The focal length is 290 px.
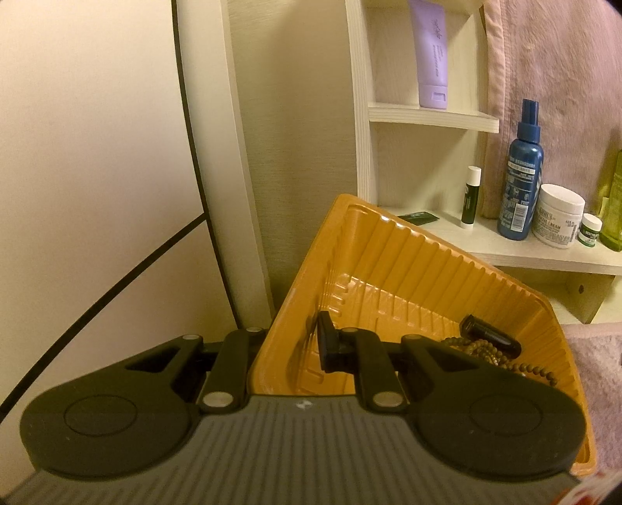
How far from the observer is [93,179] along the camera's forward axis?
226 millimetres

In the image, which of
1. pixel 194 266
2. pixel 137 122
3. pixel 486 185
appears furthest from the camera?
pixel 194 266

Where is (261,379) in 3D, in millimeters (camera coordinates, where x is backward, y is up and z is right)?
(-81, -41, -14)

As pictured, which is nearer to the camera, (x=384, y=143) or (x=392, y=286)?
(x=392, y=286)

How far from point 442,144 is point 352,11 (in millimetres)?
198

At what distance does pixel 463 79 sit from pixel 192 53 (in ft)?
1.164

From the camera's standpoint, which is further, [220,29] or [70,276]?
[220,29]

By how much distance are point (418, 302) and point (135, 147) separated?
36.0 cm

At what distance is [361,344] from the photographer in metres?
0.089

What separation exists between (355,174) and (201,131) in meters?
0.223

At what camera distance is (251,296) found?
1.622 ft

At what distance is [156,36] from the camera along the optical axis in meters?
0.253

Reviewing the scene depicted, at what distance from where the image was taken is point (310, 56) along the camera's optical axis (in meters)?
0.311

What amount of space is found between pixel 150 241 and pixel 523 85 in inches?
19.60

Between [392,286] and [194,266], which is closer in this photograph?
[392,286]

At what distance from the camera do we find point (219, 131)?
36.1cm

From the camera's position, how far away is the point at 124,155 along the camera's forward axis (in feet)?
0.850

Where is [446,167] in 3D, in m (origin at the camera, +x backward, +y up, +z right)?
(-0.331, 0.100, 0.182)

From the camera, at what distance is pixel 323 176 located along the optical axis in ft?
1.293

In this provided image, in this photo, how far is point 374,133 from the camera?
285 millimetres

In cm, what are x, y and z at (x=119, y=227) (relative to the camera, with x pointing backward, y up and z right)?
(-26.6, 1.9, -20.1)

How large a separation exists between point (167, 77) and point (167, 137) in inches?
3.21

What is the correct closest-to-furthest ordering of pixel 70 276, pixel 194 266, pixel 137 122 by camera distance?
pixel 70 276, pixel 137 122, pixel 194 266
